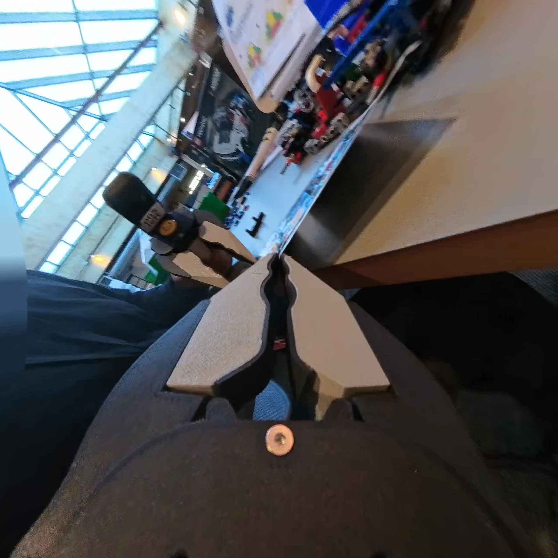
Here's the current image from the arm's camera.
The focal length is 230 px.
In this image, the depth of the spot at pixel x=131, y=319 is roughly 36.2 centimetres.
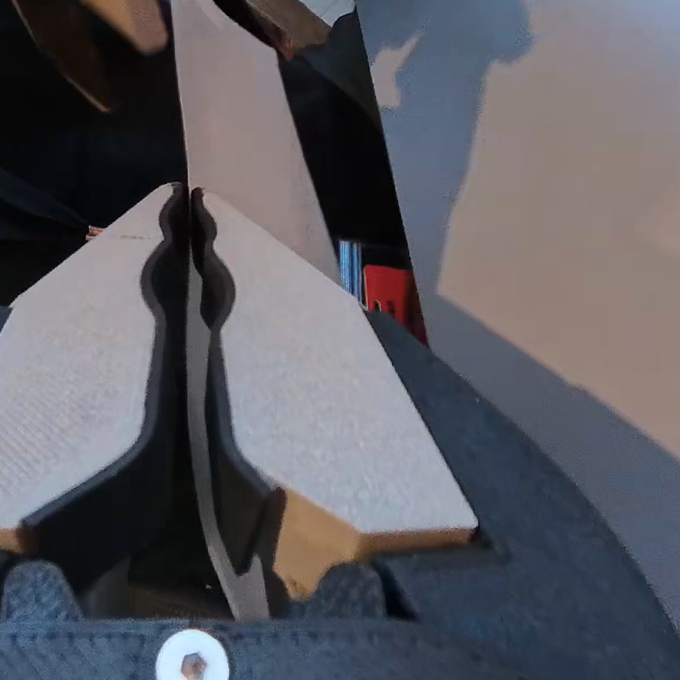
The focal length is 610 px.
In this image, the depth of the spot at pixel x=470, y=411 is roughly 8.7 centimetres.
